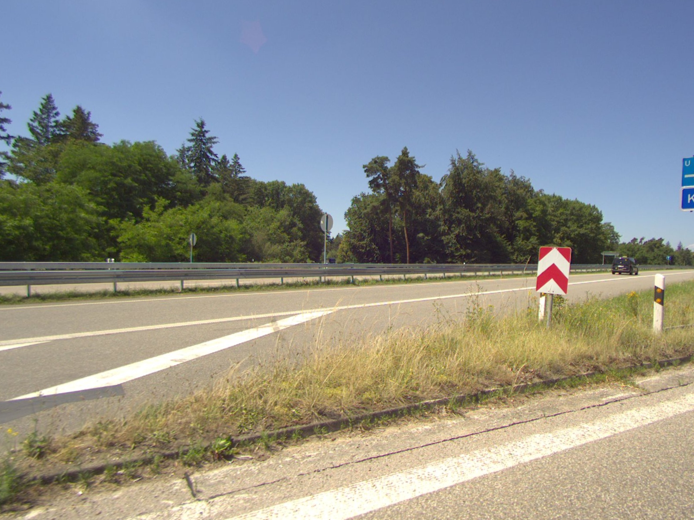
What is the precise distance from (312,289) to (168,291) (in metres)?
4.29

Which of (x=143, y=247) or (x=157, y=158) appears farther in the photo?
(x=157, y=158)

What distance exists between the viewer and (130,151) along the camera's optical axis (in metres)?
45.7

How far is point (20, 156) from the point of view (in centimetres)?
5088

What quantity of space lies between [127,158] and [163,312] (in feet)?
145

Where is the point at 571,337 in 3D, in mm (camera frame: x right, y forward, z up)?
(2975, 5673, -981)

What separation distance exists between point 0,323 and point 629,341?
9813 mm

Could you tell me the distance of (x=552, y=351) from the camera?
5.23 metres

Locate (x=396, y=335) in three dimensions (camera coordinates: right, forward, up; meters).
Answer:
(0.64, 5.59, -0.95)

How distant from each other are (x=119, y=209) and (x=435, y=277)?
36.9 metres

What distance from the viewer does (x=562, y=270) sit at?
6998mm

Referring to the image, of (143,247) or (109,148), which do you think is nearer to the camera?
(143,247)

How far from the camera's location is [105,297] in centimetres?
1037

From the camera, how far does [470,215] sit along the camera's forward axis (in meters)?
74.3

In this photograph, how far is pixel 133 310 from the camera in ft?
28.6

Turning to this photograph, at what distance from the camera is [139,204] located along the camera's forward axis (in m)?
45.3

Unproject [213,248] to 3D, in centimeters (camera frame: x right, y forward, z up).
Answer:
(-1501, 4812, 120)

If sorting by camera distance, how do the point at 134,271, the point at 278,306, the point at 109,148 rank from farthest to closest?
the point at 109,148 > the point at 134,271 > the point at 278,306

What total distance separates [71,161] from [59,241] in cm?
1816

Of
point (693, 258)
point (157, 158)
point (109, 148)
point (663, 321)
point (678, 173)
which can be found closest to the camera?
point (663, 321)

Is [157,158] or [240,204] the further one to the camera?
[240,204]

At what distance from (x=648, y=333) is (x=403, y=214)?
2880 inches

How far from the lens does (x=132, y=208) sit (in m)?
45.2
